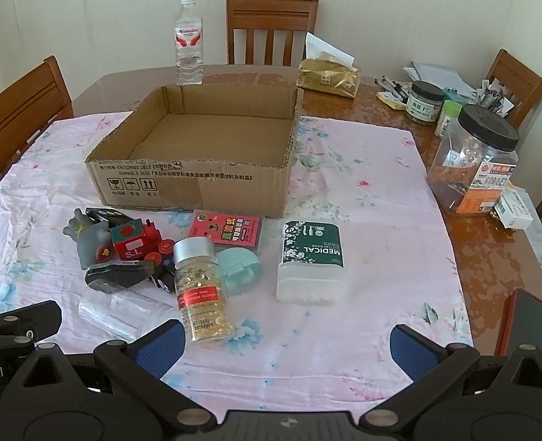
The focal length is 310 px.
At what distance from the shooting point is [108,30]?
1231 millimetres

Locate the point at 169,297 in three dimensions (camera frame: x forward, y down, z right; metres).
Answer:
(0.305, 0.076, -0.103)

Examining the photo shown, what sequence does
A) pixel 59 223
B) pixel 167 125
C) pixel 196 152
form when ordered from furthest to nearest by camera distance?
pixel 167 125 → pixel 196 152 → pixel 59 223

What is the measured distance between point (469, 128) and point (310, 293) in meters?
0.291

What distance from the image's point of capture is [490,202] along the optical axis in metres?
0.386

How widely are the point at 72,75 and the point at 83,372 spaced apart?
6.256 ft

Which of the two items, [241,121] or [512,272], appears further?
[241,121]

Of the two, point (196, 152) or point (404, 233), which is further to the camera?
point (196, 152)

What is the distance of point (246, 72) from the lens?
0.744 m

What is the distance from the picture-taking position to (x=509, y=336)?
25.9 cm

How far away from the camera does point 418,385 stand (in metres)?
0.062

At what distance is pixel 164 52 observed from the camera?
1342 mm

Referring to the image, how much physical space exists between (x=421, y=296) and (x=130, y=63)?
164.8 centimetres

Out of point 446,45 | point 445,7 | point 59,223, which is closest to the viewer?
point 59,223

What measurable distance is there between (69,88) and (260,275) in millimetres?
1816

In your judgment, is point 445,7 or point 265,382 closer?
point 265,382

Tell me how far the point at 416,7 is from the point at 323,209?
1.317m

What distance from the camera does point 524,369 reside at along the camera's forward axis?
0.204 ft

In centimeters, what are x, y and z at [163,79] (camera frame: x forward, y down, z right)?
(72.1, -36.1, -27.5)

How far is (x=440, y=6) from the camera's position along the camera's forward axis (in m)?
1.058

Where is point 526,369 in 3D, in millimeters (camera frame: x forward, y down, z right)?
(61, 41, 73)

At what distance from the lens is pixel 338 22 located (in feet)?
3.949

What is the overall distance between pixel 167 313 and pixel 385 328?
216 mm
